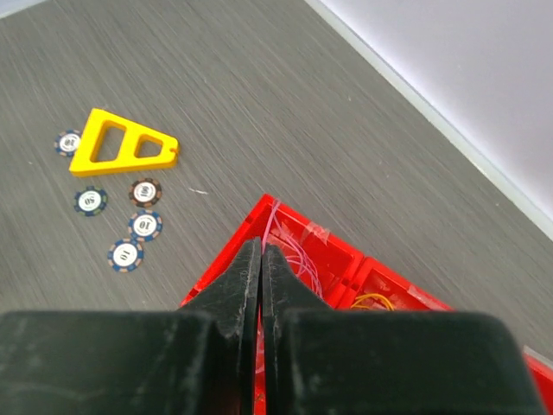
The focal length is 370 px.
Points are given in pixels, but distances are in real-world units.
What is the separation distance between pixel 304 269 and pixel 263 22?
411mm

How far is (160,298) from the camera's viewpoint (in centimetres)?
41.7

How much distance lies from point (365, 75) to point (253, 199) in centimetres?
26.6

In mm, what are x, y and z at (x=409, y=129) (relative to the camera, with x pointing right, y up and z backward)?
(189, 111, -532)

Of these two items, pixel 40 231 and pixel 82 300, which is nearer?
pixel 82 300

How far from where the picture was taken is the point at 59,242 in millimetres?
433

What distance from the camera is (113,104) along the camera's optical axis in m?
0.515

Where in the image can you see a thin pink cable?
[271, 220]

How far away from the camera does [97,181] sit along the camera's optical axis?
0.467 m

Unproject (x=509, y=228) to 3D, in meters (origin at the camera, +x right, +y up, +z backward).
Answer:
(0.297, -0.027, -0.481)

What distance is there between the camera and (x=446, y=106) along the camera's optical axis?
0.540 metres

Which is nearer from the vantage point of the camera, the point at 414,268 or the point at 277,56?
the point at 414,268

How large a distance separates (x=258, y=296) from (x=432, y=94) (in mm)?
541

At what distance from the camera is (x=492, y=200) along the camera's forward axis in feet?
1.626

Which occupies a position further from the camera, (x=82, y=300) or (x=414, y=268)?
(x=414, y=268)

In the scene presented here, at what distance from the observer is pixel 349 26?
60.5cm

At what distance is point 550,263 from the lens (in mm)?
466

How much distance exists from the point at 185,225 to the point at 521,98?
1.416 ft
